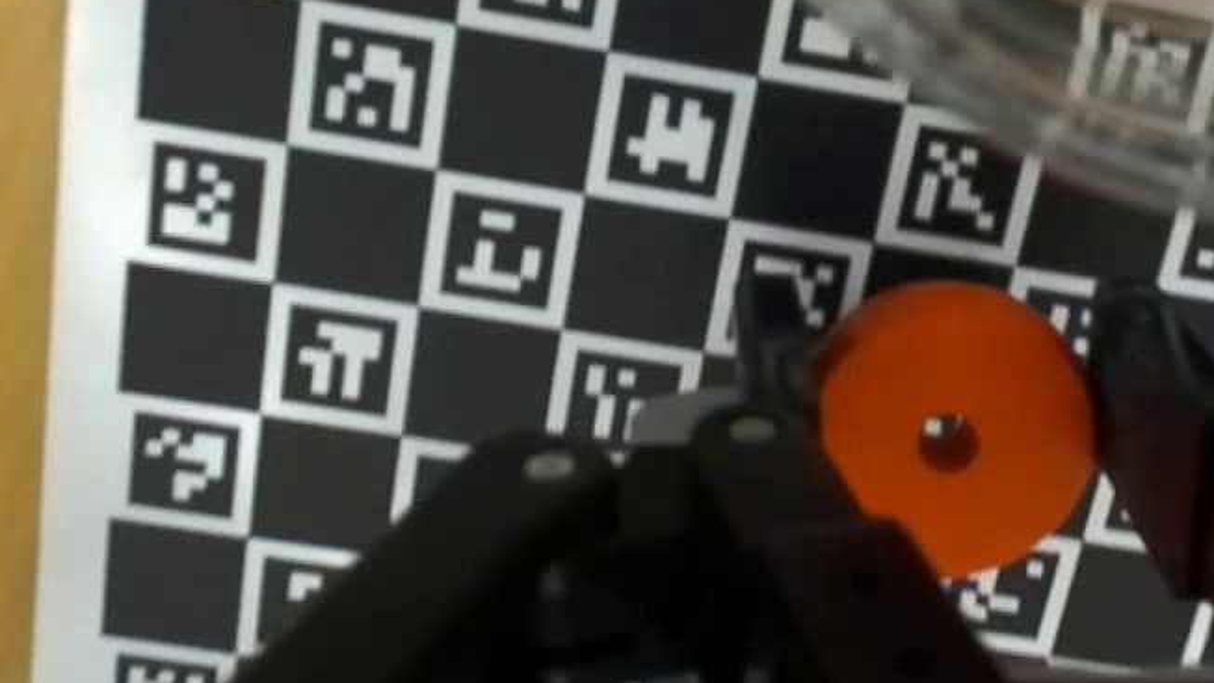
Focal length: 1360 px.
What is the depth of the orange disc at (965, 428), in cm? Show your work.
Real size: about 3.5 cm
Edges: (866, 304), (1050, 535)
Size in the image = sqrt((1050 - 866)^2 + (535 - 304)^2) = 295 px
Distance = focal length * real size / size in the image = 1360 * 3.5 / 295 = 16.1 cm
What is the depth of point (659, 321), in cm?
18.8
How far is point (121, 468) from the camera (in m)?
0.19
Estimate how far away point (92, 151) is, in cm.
18.1
